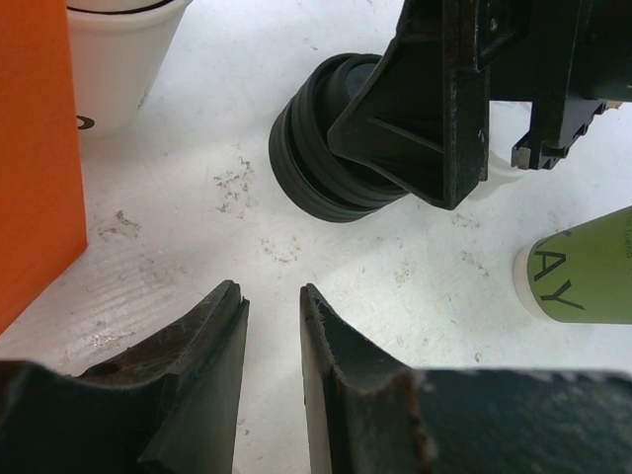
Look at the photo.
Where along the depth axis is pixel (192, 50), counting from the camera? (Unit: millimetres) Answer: about 262 millimetres
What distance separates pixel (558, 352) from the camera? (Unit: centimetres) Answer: about 34.6 centimetres
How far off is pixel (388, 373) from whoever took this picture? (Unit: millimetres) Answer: about 73 millimetres
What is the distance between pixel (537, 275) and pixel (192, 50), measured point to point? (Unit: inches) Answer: about 11.2 inches
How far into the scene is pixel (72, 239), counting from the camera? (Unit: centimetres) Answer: about 16.5 centimetres
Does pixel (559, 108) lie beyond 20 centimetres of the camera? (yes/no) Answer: no
